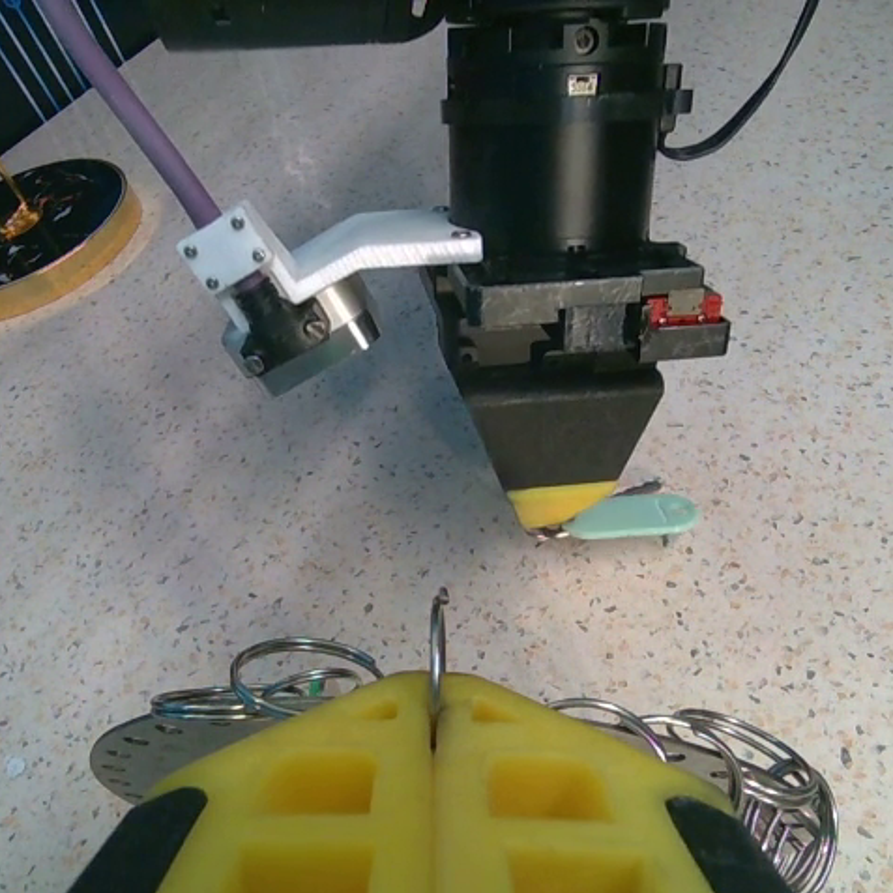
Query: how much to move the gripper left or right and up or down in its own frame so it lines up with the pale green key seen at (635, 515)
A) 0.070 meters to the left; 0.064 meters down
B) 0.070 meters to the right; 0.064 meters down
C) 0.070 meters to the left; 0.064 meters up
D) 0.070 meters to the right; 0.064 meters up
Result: B
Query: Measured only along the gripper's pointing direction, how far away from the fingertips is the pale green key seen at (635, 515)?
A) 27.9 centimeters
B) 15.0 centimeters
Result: B
